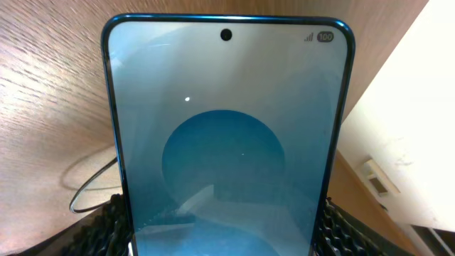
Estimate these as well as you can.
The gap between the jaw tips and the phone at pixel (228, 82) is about 5 cm.
